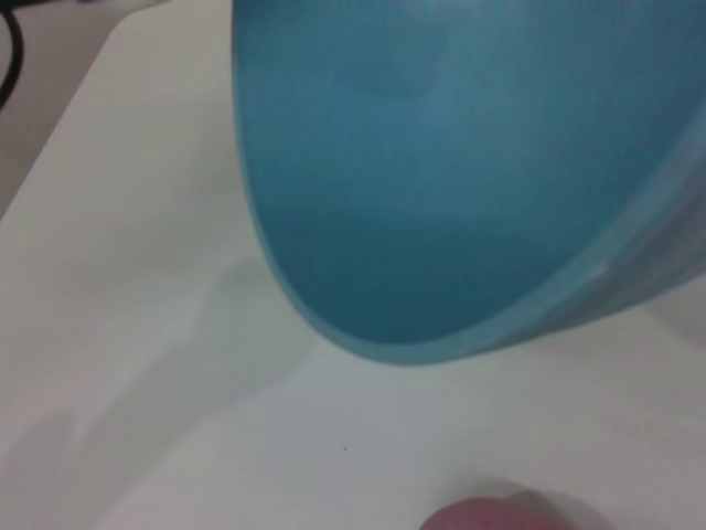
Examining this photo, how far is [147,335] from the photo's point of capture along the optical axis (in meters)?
0.410

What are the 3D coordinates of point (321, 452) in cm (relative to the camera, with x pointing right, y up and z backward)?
(-1.7, -7.9, -28.5)

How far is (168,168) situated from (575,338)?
35.3 cm

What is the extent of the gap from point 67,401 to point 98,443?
0.192 feet

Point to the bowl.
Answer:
(441, 188)

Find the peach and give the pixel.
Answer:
[485, 515]

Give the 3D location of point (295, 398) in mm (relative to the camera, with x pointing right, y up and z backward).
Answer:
(-30, -61, -309)

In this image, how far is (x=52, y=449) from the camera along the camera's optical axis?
0.416 metres

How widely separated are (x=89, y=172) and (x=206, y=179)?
185 millimetres

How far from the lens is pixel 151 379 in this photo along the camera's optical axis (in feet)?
1.267

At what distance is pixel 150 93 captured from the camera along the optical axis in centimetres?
58.3

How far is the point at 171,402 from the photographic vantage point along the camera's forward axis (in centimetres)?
36.4

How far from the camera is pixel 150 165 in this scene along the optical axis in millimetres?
519

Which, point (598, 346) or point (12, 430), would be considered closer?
point (598, 346)

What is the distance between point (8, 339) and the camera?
0.529 meters

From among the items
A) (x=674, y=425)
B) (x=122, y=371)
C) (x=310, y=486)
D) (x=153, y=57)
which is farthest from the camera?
(x=153, y=57)

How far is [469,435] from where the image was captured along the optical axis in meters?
0.246

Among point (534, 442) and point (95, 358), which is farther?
point (95, 358)

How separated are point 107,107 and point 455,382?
0.500 m
